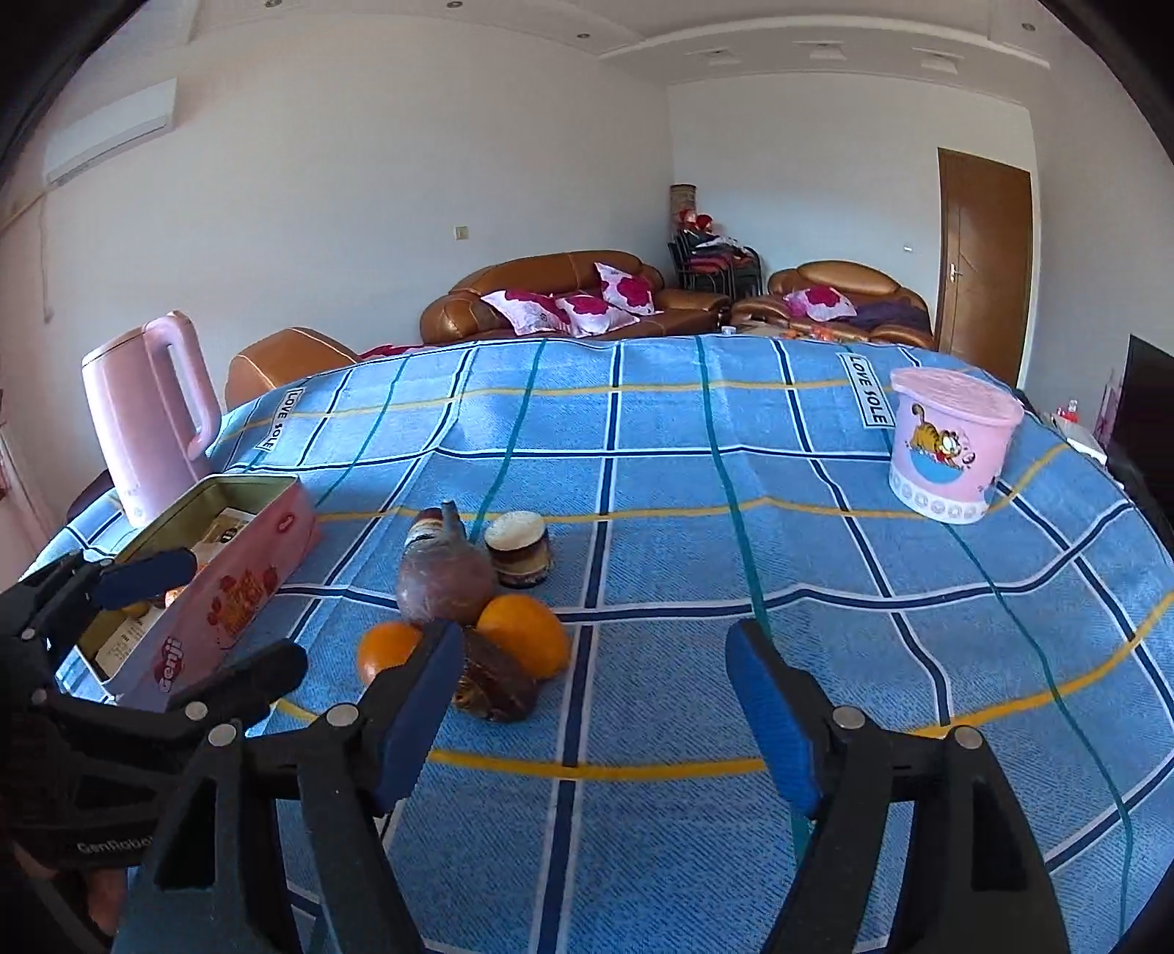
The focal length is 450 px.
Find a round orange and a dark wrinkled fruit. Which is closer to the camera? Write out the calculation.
Round orange: pixel (519, 624), depth ≈ 16.8 cm
Dark wrinkled fruit: pixel (495, 687), depth ≈ 14.5 cm
Depths: 14.5 < 16.8
Closer: dark wrinkled fruit
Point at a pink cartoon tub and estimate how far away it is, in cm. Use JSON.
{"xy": [955, 422], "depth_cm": 20.1}
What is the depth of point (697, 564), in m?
0.224
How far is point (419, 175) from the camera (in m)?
1.982
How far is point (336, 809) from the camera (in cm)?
4.8
